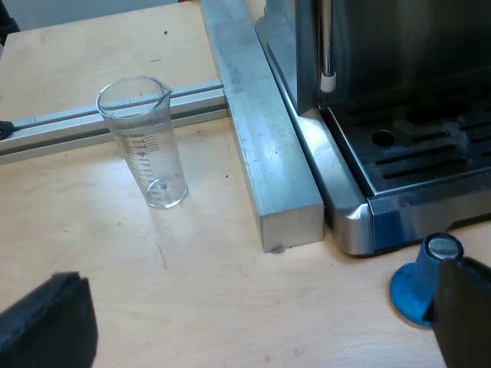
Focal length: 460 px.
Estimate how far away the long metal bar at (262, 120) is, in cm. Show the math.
Physical span ≈ 5.1 cm
Edge pixels: (234, 127), (287, 114)
Apparent span = √((287 - 234)² + (127 - 114)²) = 55 px
Distance = focal length · physical span / apparent span = 460 · 5.1 / 55 = 42.7 cm
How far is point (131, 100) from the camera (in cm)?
38.3
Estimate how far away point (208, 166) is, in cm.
46.8
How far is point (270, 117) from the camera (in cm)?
42.6
